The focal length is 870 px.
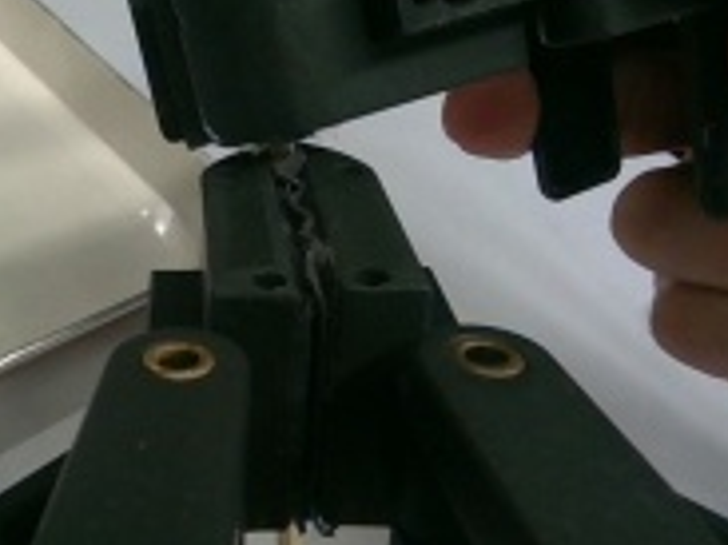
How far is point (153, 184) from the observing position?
25.0 cm

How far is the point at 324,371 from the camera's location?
8.1 centimetres

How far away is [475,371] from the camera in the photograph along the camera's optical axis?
74 millimetres

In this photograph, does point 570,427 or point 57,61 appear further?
point 57,61

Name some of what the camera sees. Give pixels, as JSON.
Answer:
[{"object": "skewer", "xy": [288, 543]}]

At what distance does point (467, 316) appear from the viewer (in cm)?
29.5

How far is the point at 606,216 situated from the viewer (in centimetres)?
41.4

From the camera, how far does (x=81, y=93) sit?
25.4 cm

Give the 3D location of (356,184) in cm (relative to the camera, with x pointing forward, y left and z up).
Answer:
(9.7, 0.1, 1.0)

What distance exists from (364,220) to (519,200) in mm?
299

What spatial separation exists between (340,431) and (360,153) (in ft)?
0.876

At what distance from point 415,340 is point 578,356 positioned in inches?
9.64

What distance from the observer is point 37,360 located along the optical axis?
0.614ft

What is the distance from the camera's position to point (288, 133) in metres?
0.098

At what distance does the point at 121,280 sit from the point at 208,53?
0.135 m

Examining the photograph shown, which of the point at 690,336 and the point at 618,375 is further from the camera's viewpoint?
the point at 618,375

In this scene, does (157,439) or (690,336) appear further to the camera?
(690,336)

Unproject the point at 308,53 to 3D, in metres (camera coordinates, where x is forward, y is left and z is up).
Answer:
(0.094, 0.006, 0.024)
